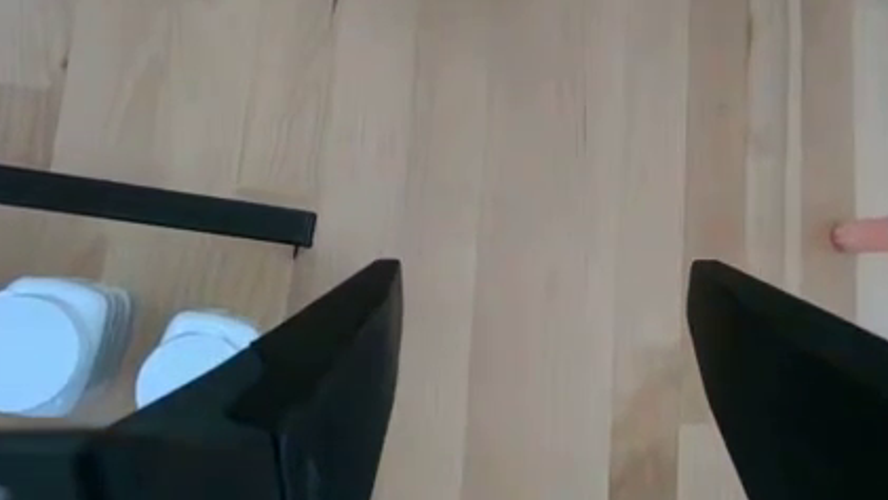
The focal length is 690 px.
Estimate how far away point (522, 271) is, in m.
0.420
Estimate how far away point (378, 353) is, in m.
0.095
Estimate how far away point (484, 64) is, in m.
0.431
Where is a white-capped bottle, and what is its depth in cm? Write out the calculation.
Position in the image: (39, 347)
Opposite edges: (32, 416), (47, 280)
Apparent size = sqrt((47 - 32)^2 + (416 - 280)^2) = 137 px
Physical size: about 4.9 cm
Distance = focal length * physical size / apparent size = 690 * 4.9 / 137 = 24.7 cm
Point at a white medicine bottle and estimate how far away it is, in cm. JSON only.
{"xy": [207, 334], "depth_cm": 25.1}
